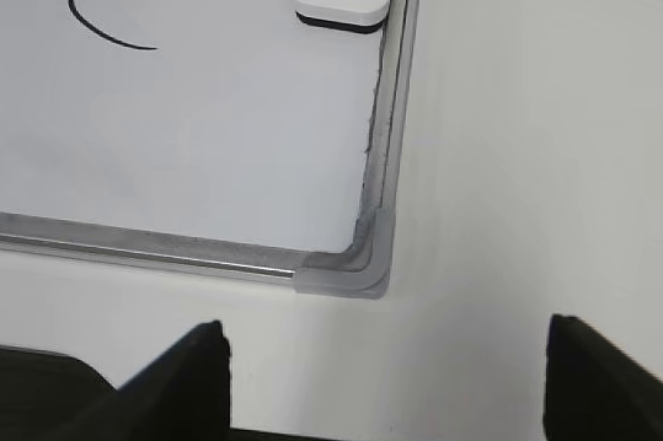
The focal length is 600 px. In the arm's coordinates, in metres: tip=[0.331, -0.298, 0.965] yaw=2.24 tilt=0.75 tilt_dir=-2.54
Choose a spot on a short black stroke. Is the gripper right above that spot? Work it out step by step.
Short black stroke: pixel (83, 19)
Going straight down, the gripper lands at: (357, 405)
Error right in the picture ≈ -0.163 m
Error up in the picture ≈ 0.226 m
Picture right, in the arm's axes = (cos(yaw), sin(yaw)) = (cos(2.24), sin(2.24)) = (-0.620, 0.784)
Picture up, in the arm's axes = (-sin(yaw), cos(yaw)) = (-0.784, -0.620)
Move = error right × picture right + error up × picture up = -0.163 × (-0.620, 0.784) + 0.226 × (-0.784, -0.620) = (-0.076, -0.268) m
Goal = tip + move = (0.331, -0.298) + (-0.076, -0.268) = (0.255, -0.566) m
Distance to move = √((-0.076)² + (-0.268)²) = 0.279 m
Lined up (within 0.02 m)? 0.279 ≥ 0.02, so no
